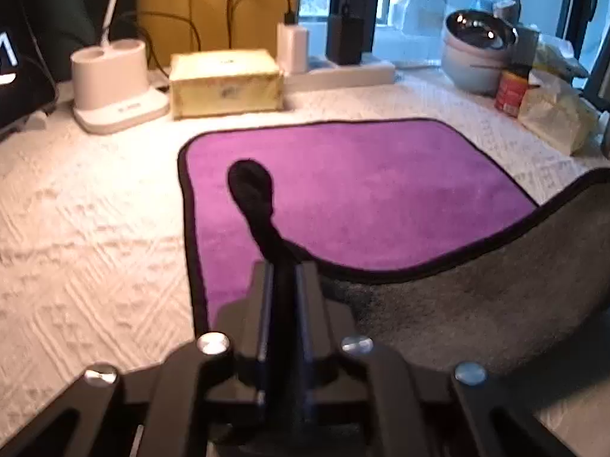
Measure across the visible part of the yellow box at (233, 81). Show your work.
Real span ≈ 12.0 cm
Opposite edges: (169, 87), (283, 77)
Span in the image = √((283 − 169)² + (87 − 77)²) = 114 px
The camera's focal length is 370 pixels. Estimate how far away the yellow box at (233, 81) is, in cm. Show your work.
Depth = focal length × real span / span in the image = 370 × 12.0 / 114 = 38.9 cm
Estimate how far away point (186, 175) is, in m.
0.290
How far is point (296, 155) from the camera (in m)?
0.319
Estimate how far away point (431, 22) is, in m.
2.108
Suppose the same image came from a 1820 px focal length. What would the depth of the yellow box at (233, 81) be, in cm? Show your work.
Depth = focal length × real span / span in the image = 1820 × 12.0 / 114 = 191.6 cm
